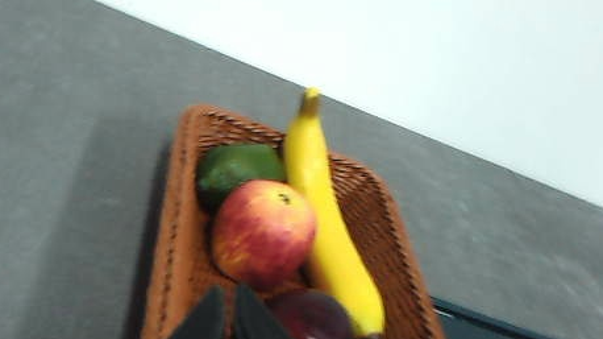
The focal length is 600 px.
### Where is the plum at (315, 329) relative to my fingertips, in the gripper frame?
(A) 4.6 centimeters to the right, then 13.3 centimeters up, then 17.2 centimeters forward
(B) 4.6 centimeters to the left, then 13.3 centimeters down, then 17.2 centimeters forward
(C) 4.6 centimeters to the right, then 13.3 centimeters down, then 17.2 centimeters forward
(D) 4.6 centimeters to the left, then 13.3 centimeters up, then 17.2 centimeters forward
(C) 4.6 centimeters to the right, then 13.3 centimeters down, then 17.2 centimeters forward

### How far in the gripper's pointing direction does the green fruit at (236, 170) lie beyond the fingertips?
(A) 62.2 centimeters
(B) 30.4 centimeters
(B) 30.4 centimeters

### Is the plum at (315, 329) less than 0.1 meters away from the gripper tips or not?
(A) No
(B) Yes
(A) No

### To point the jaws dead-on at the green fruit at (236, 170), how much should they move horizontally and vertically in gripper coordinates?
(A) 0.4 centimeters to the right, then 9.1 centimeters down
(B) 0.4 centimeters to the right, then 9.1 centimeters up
(A) 0.4 centimeters to the right, then 9.1 centimeters down

